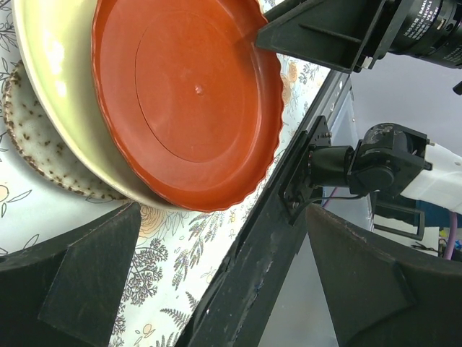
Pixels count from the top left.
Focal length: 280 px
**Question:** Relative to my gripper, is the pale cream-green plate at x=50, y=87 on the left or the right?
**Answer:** left

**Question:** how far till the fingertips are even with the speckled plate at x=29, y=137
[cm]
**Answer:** 2.1 centimetres

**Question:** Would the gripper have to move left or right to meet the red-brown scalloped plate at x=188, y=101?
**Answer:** left

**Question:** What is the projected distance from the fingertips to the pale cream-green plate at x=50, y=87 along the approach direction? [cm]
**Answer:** 3.6 centimetres

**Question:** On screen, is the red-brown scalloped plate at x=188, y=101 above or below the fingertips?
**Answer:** above

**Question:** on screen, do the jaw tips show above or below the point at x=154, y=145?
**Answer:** below

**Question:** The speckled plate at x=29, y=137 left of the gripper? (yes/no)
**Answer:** yes

